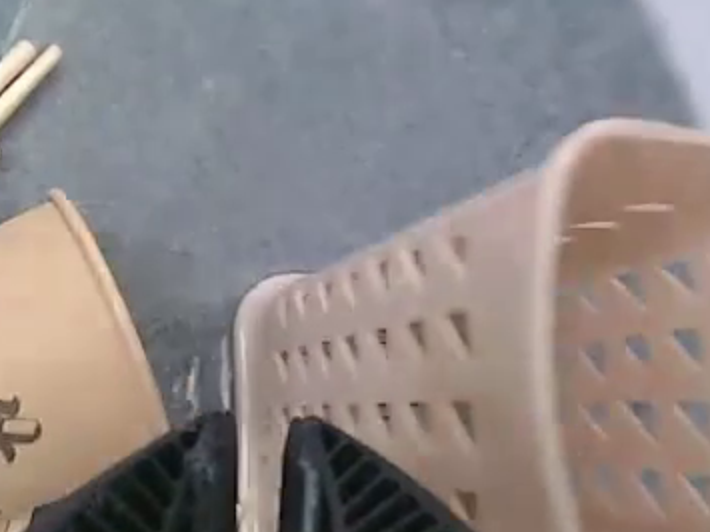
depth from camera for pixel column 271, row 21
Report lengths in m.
0.314 m
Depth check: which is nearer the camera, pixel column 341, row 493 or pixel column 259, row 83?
pixel column 341, row 493
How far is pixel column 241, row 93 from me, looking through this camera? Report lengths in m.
0.303 m
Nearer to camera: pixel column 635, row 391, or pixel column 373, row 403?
pixel column 373, row 403
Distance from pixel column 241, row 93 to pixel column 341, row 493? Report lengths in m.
0.210 m
